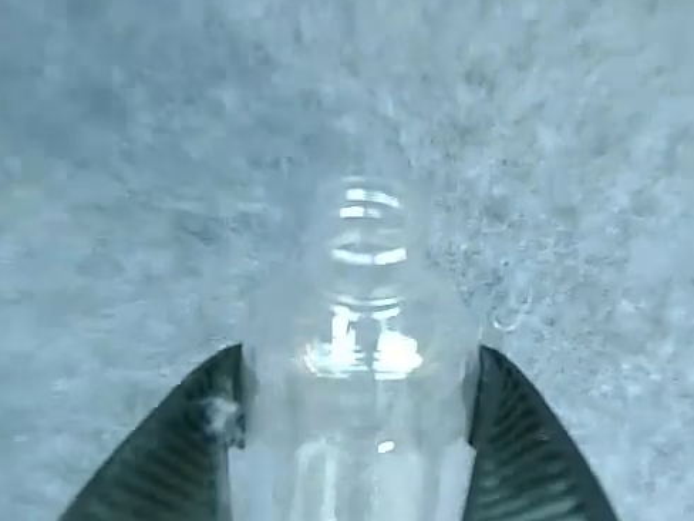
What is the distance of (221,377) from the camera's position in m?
0.117

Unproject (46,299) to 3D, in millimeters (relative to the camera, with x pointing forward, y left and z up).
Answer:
(184, 83, -11)

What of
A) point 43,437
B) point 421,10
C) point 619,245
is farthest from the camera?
point 43,437

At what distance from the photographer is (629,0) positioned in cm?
15.3

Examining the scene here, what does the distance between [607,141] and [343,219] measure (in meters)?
0.073

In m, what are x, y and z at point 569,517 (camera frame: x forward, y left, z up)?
(0.083, -0.029, -0.034)

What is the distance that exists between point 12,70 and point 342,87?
8.1 centimetres

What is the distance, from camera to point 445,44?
15.8 centimetres

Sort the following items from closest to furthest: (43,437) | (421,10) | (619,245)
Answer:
(421,10) < (619,245) < (43,437)

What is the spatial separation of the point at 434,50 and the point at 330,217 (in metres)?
0.050

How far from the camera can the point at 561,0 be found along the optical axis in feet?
0.504

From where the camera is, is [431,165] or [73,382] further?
[73,382]

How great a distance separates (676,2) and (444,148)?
0.066m

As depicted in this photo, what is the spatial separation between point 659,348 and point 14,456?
0.640 feet

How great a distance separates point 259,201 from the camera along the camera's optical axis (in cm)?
17.3

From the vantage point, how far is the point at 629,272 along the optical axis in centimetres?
17.8

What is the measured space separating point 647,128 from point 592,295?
48mm

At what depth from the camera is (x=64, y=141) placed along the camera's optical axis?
6.63 inches

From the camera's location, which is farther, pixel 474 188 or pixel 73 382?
pixel 73 382

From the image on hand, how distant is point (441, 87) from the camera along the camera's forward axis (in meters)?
0.162

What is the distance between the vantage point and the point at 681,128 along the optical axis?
6.45 inches

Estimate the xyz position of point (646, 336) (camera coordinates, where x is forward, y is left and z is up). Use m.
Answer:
(0.184, -0.087, -0.022)
